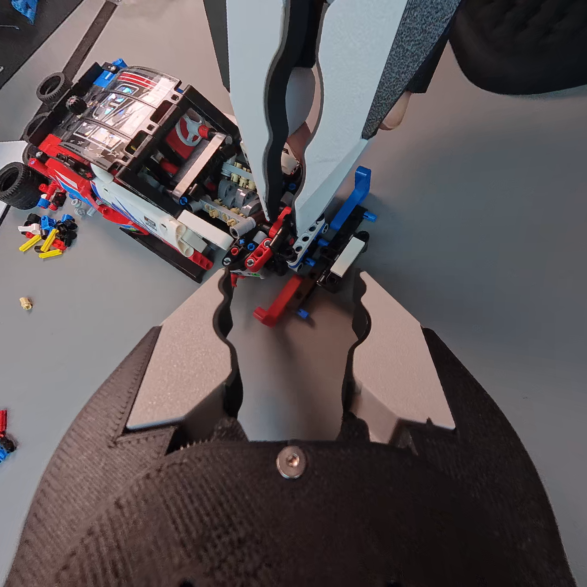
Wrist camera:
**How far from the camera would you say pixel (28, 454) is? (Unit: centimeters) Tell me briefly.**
From the lens, pixel (28, 454) is about 18.1 cm away.

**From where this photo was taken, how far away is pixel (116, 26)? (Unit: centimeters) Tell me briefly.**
Pixel (116, 26) has a depth from the camera of 32.6 cm.

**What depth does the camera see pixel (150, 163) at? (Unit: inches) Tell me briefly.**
From the viewpoint of this photo, pixel (150, 163) is 6.1 in away.

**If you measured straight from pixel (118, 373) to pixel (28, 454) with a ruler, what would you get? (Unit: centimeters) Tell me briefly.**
The distance from pixel (118, 373) to pixel (28, 454) is 20.3 cm.

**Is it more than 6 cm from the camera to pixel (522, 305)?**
Yes

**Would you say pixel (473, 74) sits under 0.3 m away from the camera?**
Yes

